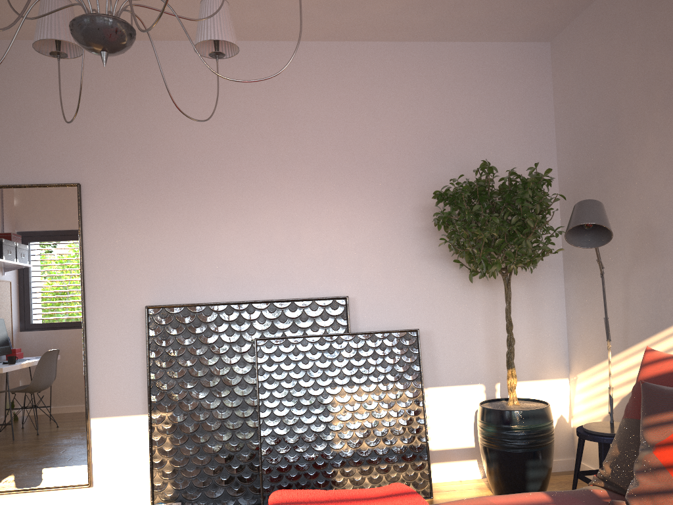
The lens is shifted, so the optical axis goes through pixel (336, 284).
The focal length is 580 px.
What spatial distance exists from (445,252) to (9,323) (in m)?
2.75

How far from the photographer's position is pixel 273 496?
1825mm

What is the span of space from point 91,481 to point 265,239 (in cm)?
182

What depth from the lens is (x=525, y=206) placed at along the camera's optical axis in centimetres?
324

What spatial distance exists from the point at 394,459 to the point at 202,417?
119 cm

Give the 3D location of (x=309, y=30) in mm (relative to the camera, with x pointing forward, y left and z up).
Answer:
(3644, 167, 1589)

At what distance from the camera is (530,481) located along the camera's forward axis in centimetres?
331

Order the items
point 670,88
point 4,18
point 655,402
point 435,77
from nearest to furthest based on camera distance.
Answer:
1. point 655,402
2. point 670,88
3. point 4,18
4. point 435,77

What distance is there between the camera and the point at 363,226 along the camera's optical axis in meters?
3.80

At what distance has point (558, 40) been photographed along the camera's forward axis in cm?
388

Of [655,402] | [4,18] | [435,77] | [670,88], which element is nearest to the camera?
[655,402]

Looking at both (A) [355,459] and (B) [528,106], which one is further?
(B) [528,106]

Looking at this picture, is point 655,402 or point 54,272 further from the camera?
point 54,272

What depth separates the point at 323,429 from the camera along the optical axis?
11.5ft

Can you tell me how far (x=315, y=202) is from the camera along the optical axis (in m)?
3.77

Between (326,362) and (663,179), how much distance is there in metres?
2.08

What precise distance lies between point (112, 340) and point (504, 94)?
3025 mm

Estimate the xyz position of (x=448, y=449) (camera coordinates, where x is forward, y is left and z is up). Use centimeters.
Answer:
(382, -74, -108)

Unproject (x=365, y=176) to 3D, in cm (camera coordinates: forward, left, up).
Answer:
(381, -19, 71)

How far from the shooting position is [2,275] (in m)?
3.52

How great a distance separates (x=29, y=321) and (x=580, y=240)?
313 centimetres

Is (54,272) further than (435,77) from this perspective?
No

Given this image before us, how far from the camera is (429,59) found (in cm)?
388
